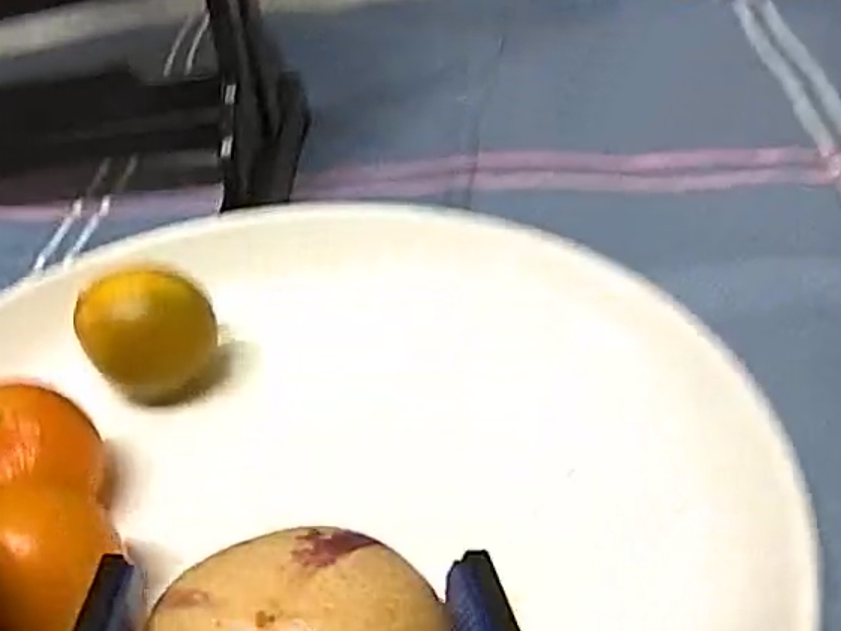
The yellow-green fruit at (143,322) sits 256 mm from the camera.
The distance from the camera to the white plate is 247 mm.
A gripper closing on the yellow-green fruit at (143,322) needs an opening of about 40 mm.
